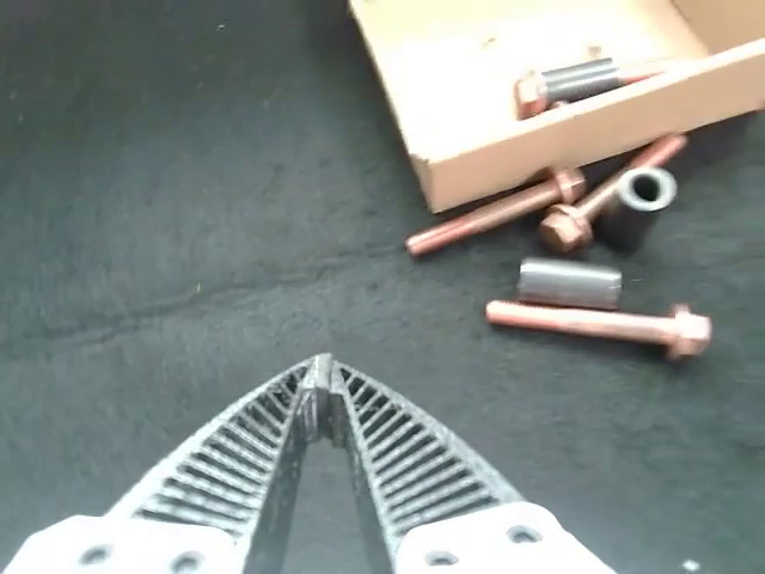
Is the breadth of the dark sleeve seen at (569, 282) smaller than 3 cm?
yes
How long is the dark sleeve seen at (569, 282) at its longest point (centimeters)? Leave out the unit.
3.6
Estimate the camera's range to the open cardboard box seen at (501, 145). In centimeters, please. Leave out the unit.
20.3
